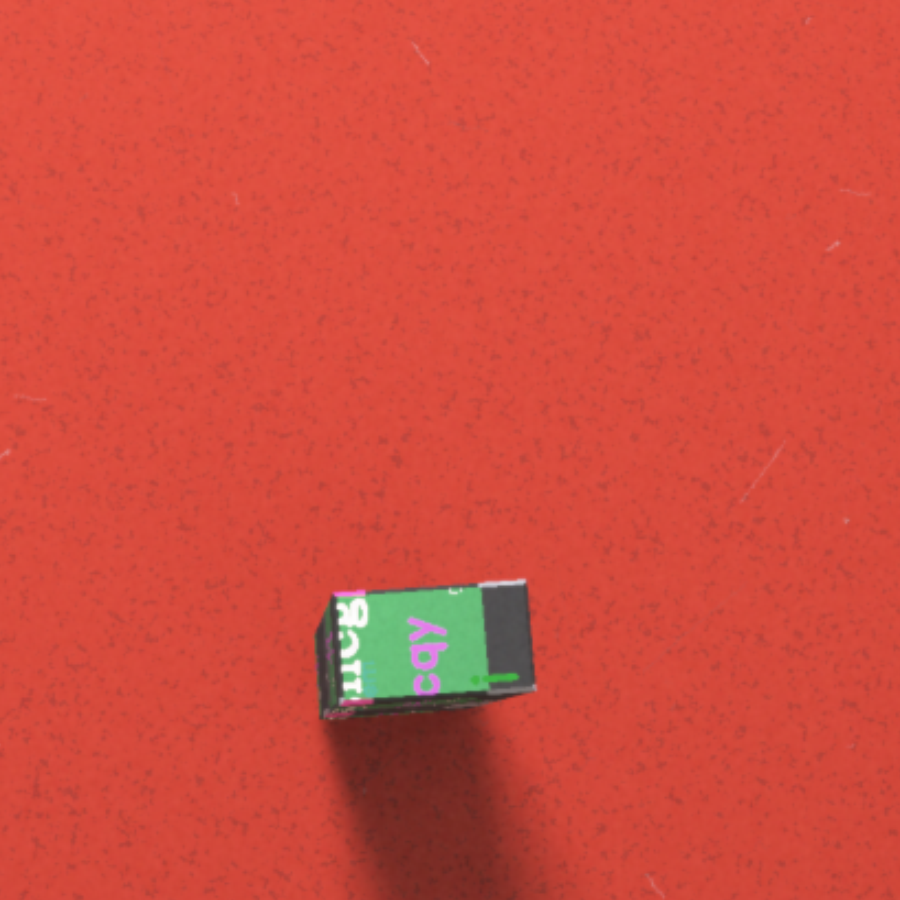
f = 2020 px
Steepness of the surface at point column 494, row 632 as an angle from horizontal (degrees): 0
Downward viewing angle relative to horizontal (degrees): 80
